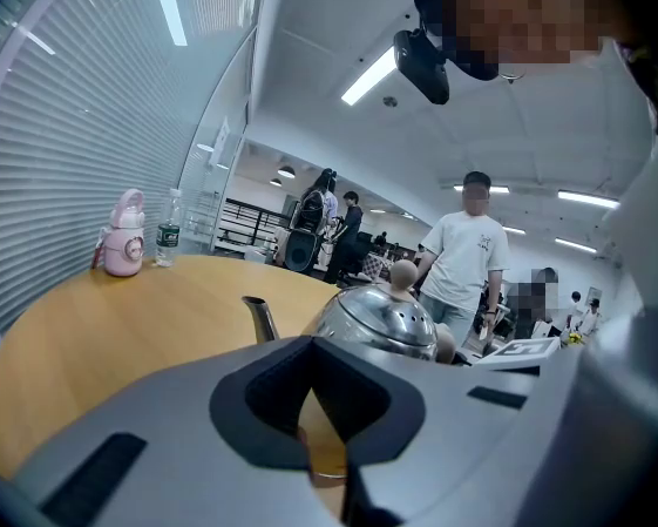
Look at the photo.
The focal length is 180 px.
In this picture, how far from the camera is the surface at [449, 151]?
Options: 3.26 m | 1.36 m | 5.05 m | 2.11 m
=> 3.26 m
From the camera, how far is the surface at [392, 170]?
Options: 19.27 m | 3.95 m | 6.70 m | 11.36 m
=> 3.95 m
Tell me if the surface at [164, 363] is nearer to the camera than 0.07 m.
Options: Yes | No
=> No
